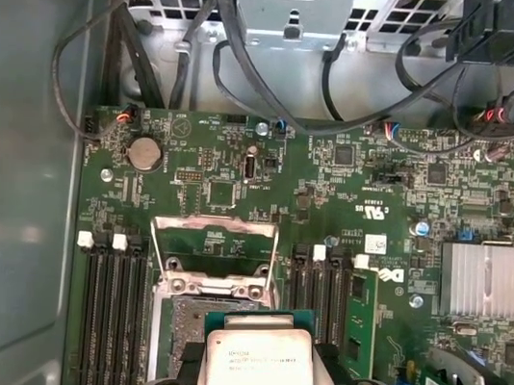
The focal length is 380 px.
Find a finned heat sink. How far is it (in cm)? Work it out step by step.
Location: (483, 281)
Opposite edges: (482, 316), (486, 245)
Apparent size = sqrt((486 - 482)^2 + (316 - 245)^2) = 71 px
Real size ≈ 4.1 cm
Depth = focal length * real size / apparent size = 380 * 4.1 / 71 = 21.9 cm
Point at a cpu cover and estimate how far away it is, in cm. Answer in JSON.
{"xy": [214, 285], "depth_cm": 22.4}
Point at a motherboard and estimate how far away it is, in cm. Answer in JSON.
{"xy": [336, 195], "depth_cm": 23.5}
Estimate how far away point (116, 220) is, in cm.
23.6
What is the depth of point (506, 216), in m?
0.232
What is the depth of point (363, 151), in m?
0.236
